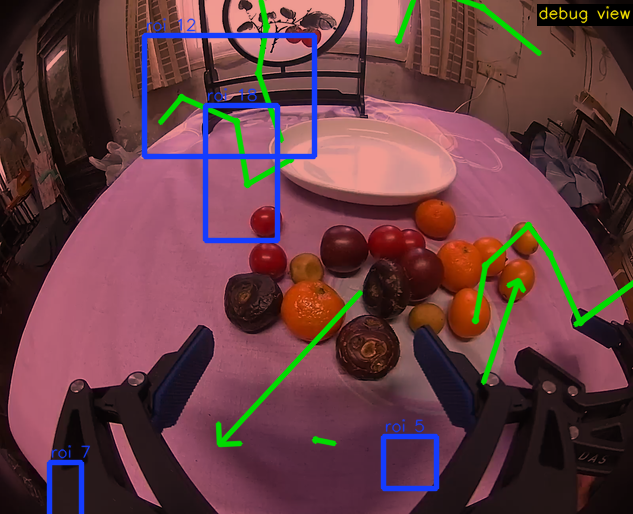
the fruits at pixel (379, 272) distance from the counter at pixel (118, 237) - 30 centimetres
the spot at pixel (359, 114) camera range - 43 centimetres
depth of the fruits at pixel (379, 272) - 17 centimetres
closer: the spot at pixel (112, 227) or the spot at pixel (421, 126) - the spot at pixel (112, 227)
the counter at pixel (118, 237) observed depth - 23 centimetres
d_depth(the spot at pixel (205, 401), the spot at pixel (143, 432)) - 10 centimetres
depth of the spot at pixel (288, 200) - 27 centimetres
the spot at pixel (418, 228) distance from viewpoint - 24 centimetres
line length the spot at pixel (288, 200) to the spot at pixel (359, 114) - 31 centimetres
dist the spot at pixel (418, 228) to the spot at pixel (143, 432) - 26 centimetres
